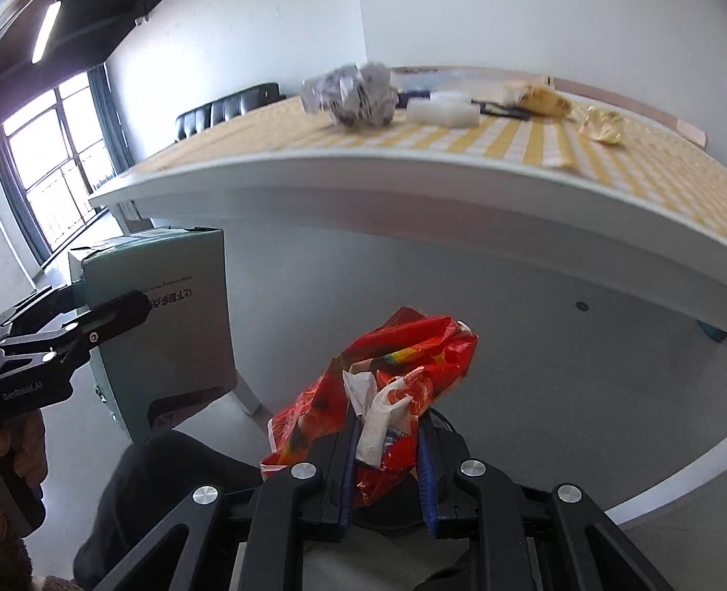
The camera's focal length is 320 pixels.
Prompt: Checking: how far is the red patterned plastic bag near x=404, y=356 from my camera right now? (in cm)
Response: 12.3 centimetres

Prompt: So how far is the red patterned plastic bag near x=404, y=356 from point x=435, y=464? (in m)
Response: 0.052 metres

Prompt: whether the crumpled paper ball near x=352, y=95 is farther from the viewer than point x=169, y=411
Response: yes

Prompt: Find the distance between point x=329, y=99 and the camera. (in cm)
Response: 21.2 centimetres

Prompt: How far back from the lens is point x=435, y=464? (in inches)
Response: 3.0 inches

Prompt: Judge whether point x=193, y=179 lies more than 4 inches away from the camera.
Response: yes

